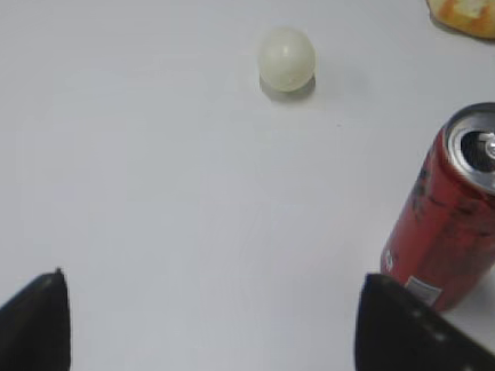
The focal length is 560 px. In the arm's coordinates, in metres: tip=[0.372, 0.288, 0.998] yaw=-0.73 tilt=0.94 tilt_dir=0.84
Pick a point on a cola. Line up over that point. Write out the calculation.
Cola: at (466, 206)
Going straight down, the gripper lands: below the picture
Offset right in the picture ≈ 0.122 m
Offset up in the picture ≈ 0.090 m
Picture right, in the arm's axes = (cos(yaw), sin(yaw)) = (cos(-0.73), sin(-0.73)) = (0.745, -0.667)
Picture up, in the arm's axes = (-sin(yaw), cos(yaw)) = (0.667, 0.745)
Move = offset right * picture right + offset up * picture up = 0.122 * (0.745, -0.667) + 0.090 * (0.667, 0.745) = (0.151, -0.014) m
Target = tip + move = (0.372, 0.288) + (0.151, -0.014) = (0.523, 0.274) m
Length of the move = sqrt(0.151^2 + (-0.014)^2) = 0.152 m
Lined up before the move (within 0.02 m)? 0.152 >= 0.02, so no
